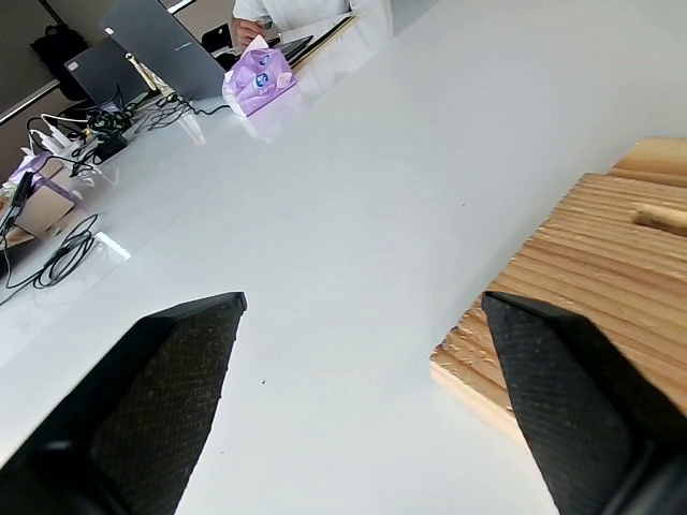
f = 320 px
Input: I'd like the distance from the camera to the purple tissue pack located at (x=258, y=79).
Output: Approximately 56.1 centimeters.
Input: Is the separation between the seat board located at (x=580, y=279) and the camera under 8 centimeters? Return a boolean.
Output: false
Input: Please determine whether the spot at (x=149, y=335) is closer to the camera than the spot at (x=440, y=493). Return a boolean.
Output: true
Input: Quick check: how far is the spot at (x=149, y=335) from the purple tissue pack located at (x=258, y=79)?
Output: I'd say 62.4 centimeters.
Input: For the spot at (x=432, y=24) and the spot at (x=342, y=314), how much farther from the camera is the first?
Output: Approximately 28.8 centimeters.
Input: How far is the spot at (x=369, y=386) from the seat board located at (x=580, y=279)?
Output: Estimated: 11.3 centimeters.
